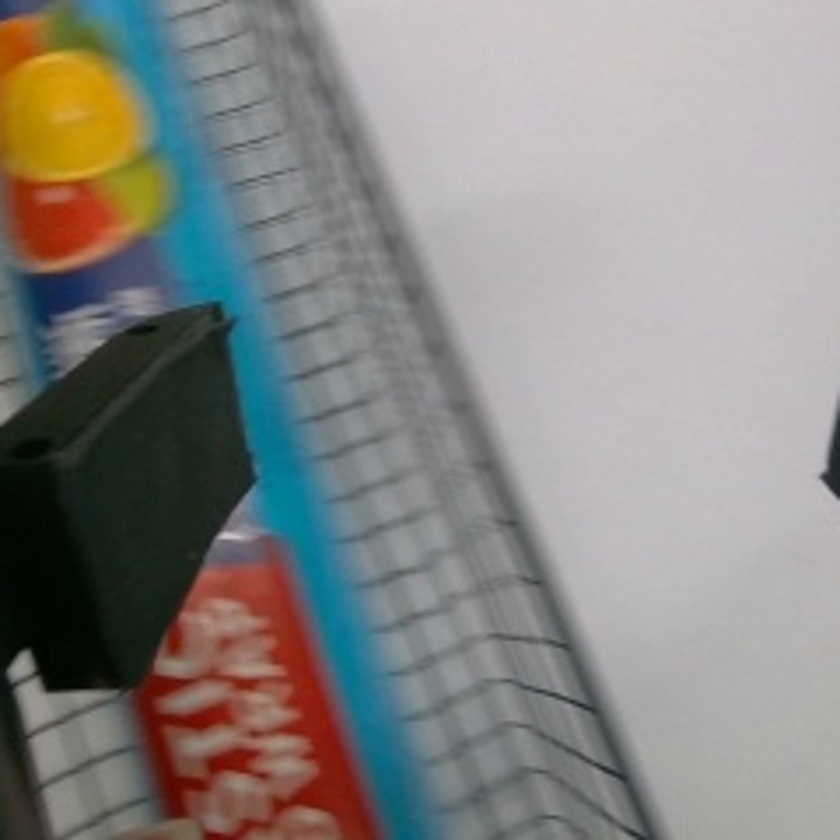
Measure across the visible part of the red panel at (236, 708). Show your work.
Actual size ≈ 3.4 cm
Edges: (143, 740), (322, 679)
Size in pixels = √((322 - 143)² + (740 - 679)²) = 189 px
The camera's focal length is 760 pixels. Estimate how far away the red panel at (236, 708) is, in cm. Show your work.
Depth = focal length × actual size / size in pixels = 760 × 3.4 / 189 = 13.7 cm
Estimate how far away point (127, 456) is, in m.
0.074
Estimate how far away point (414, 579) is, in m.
0.219
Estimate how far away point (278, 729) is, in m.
0.145
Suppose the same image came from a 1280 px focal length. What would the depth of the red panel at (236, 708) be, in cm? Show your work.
Depth = focal length × actual size / size in pixels = 1280 × 3.4 / 189 = 23.0 cm
